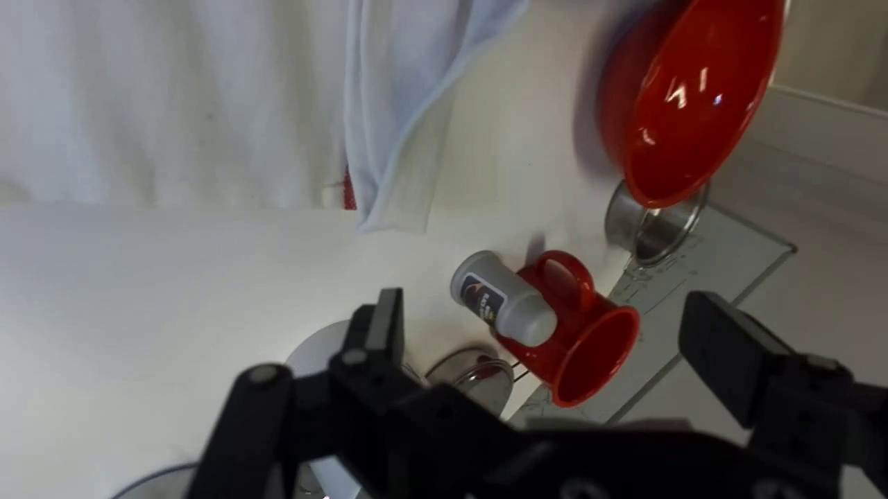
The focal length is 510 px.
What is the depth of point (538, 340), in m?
0.34
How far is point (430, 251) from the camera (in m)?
0.34
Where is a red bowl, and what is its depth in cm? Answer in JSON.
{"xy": [689, 68], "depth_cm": 39.2}
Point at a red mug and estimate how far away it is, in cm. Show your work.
Location: (587, 331)
Edge pixels: (527, 368), (594, 290)
Size in the image = √((594 - 527)² + (368 - 290)²) = 103 px
Physical size ≈ 7.6 cm
Distance from the camera = focal length × physical size / size in the image = 510 × 7.6 / 103 = 37.6 cm
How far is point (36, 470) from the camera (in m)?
0.24
